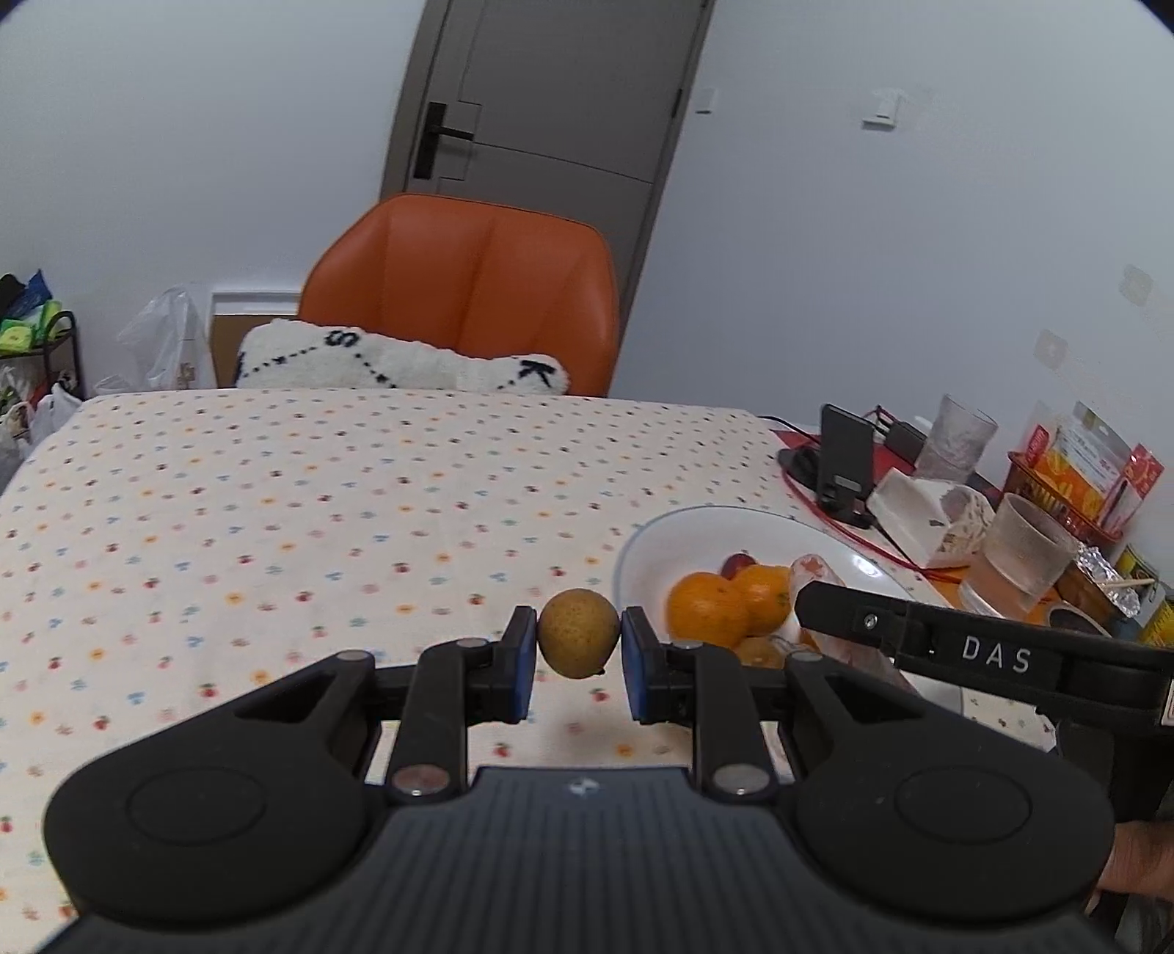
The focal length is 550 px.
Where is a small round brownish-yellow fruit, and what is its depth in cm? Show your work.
Location: (578, 633)
Opposite edges: (578, 588), (578, 679)
Span in the image = 679 - 588 = 91 px
True span ≈ 2.6 cm
Distance from the camera = focal length × true span / span in the image = 550 × 2.6 / 91 = 15.7 cm
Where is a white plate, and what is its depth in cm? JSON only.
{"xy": [661, 536], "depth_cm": 30.7}
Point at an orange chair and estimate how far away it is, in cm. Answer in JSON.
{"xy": [470, 287], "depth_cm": 77.8}
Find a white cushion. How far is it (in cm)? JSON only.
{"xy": [404, 364], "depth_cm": 69.4}
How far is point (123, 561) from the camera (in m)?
0.220
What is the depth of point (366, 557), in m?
0.283
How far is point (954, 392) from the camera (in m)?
0.814
